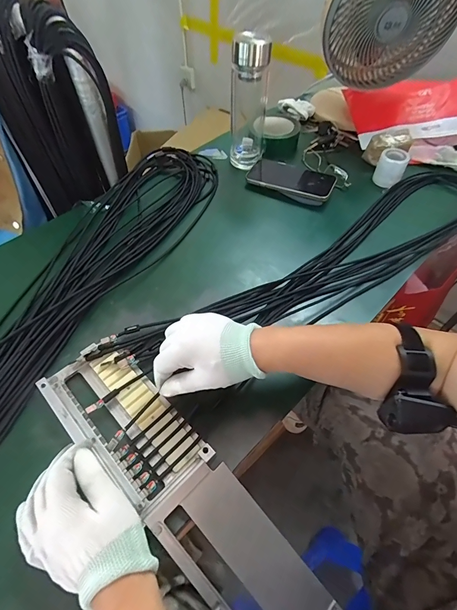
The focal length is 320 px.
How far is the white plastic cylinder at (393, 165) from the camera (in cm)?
62.3
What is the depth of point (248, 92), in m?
0.563
